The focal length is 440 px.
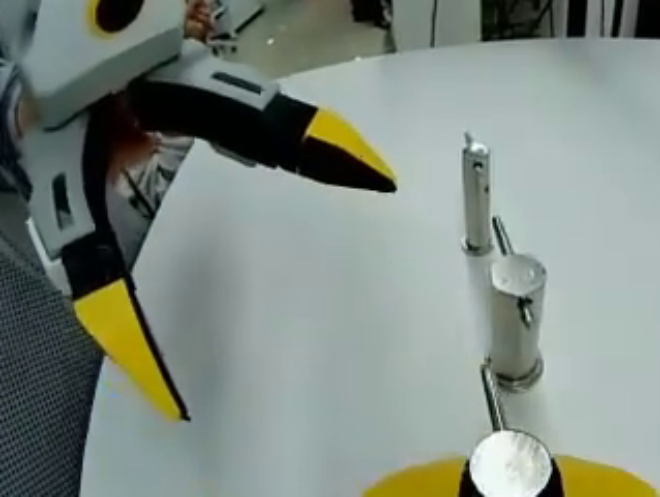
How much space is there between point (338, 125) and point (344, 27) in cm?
337.8

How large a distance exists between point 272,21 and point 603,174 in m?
4.368

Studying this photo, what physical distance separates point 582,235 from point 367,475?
6.90 inches

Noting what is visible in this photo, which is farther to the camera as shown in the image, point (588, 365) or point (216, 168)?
point (216, 168)

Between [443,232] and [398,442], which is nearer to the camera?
[398,442]

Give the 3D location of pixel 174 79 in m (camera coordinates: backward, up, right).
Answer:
(-0.182, 0.074, -0.076)

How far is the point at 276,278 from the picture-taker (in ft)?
0.858

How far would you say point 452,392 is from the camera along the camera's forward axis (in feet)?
0.585

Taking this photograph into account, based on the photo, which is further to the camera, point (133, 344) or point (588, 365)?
point (588, 365)

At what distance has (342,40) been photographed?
2890 millimetres

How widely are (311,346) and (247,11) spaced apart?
437.7 centimetres

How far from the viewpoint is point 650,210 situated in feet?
0.713

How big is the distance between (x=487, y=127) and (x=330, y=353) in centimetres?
22.4

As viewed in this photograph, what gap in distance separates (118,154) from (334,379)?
0.511 feet

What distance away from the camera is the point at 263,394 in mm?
206

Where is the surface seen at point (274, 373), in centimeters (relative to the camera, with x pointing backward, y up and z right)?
(-21.3, -6.1, -3.1)

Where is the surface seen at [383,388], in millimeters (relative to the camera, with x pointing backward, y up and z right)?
(-190, -63, 22)

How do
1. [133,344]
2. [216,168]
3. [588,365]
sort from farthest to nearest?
[216,168] > [588,365] > [133,344]

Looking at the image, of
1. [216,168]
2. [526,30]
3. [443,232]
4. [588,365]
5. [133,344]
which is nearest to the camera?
[133,344]

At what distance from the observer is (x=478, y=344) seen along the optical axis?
19.1cm

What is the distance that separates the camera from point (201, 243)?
1.019 feet

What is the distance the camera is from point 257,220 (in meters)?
0.309

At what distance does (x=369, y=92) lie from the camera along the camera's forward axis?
0.426 metres
